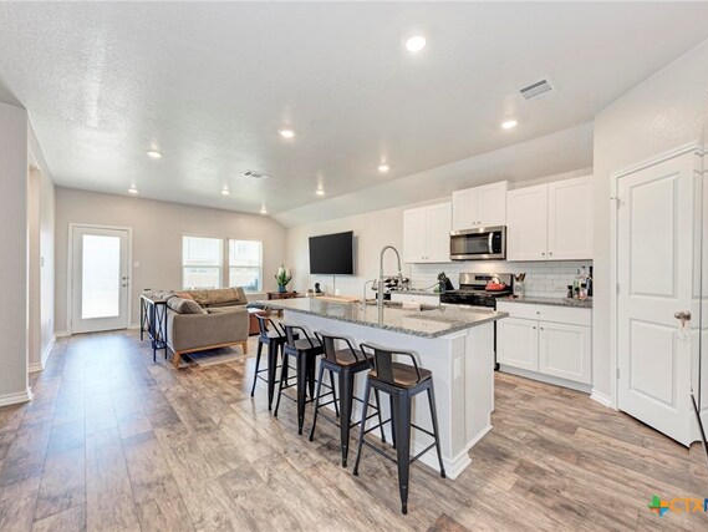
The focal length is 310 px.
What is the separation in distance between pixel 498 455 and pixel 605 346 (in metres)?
1.61

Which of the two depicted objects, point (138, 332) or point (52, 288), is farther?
point (138, 332)

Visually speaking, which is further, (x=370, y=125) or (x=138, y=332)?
(x=138, y=332)

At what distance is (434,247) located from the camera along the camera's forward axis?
4.84 m

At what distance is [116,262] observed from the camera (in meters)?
6.28

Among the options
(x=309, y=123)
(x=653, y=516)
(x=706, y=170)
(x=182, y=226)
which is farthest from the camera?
(x=182, y=226)

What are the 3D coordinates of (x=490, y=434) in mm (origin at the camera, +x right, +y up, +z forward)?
(1037, -1270, 2360)

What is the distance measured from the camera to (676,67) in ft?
7.14

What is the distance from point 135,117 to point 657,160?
176 inches

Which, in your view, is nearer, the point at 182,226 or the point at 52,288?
the point at 52,288

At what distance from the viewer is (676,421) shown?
2.20 metres

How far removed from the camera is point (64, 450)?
2.18 metres

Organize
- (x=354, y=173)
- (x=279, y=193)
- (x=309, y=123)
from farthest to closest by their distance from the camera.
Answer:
(x=279, y=193), (x=354, y=173), (x=309, y=123)

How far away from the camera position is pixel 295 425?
2530 millimetres

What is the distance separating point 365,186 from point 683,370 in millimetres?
4445

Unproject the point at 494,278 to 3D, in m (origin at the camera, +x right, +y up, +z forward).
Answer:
(1.92, -0.17, 4.25)

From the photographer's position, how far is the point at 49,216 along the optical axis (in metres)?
4.70

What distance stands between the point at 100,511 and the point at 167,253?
20.2 ft

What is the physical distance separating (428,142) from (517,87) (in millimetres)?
1177

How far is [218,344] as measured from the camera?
4.39 metres

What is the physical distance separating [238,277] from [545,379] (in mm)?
6953

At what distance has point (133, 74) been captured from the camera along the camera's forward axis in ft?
7.61

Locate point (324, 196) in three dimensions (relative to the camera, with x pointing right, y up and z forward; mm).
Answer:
(-589, 1385, 6190)
